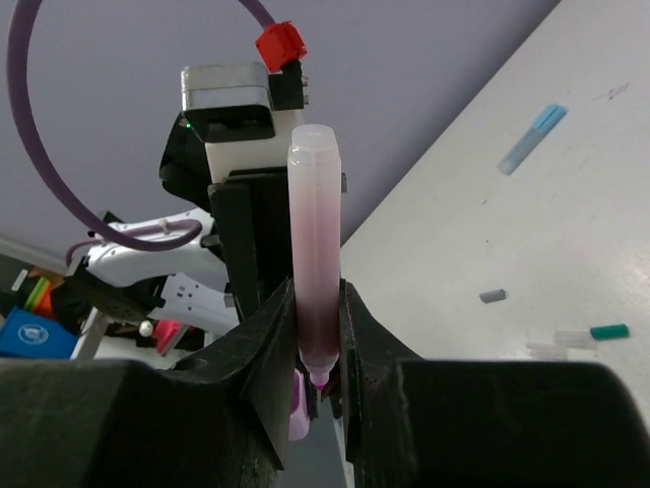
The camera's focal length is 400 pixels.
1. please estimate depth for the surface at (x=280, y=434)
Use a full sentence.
From the lens, the surface at (x=280, y=434) is about 9.2 cm away.
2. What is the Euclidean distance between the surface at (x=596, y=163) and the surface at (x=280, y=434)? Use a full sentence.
The direct distance between the surface at (x=596, y=163) and the surface at (x=280, y=434) works out to 55.0 cm.
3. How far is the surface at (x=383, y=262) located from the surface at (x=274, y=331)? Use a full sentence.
A straight line from the surface at (x=383, y=262) to the surface at (x=274, y=331) would be 66.5 cm long.
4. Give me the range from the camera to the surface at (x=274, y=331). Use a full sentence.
The surface at (x=274, y=331) is at a depth of 9.6 cm.
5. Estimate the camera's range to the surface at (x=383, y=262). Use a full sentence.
From the viewpoint of this photo, the surface at (x=383, y=262) is 75.2 cm away.
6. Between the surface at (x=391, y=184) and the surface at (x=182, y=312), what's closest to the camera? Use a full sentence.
Checking the surface at (x=391, y=184) against the surface at (x=182, y=312), the one with less depth is the surface at (x=182, y=312).
